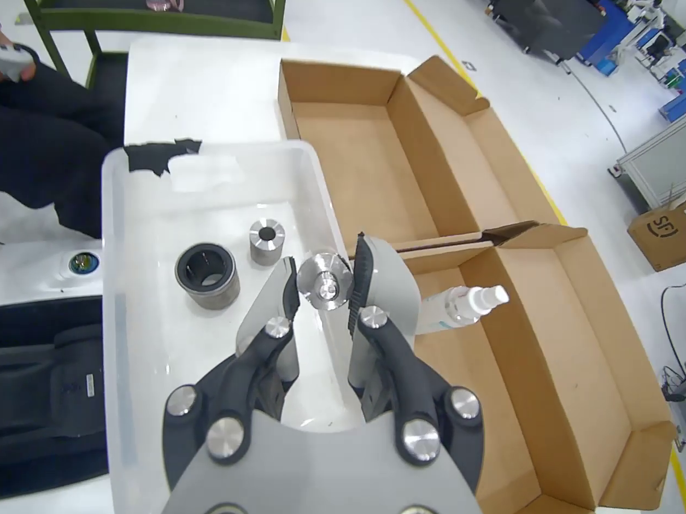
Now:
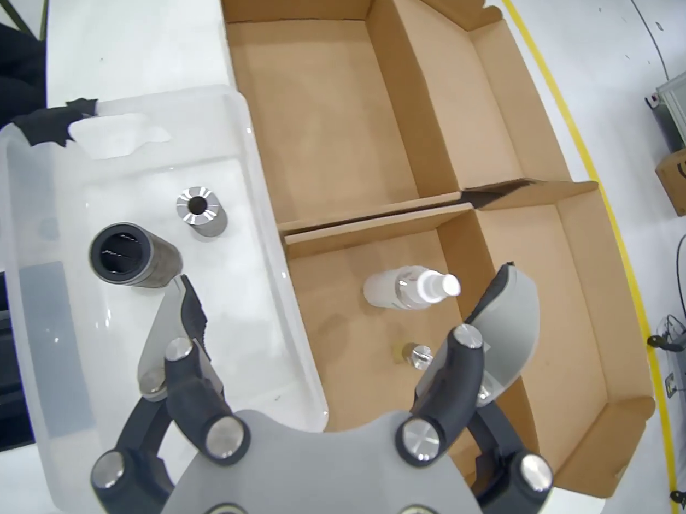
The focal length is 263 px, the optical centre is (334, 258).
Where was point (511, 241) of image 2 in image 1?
[526, 274]
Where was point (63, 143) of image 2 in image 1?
[159, 173]
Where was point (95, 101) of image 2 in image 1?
[200, 142]
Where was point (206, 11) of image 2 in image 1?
[264, 91]
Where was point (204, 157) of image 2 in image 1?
[263, 200]
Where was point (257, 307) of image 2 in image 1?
[306, 332]
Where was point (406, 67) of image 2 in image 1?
[425, 139]
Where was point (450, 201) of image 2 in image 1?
[473, 239]
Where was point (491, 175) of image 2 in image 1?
[500, 221]
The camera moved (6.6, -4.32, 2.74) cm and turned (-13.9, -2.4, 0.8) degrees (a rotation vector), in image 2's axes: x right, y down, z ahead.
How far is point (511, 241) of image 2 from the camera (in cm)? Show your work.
Match in image 1: (526, 274)
Lens distortion: too large to triangulate
Depth ≈ 29.9 cm
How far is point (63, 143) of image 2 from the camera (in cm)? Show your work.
Match in image 1: (159, 173)
Lens distortion: too large to triangulate
Depth ≈ 20.9 cm
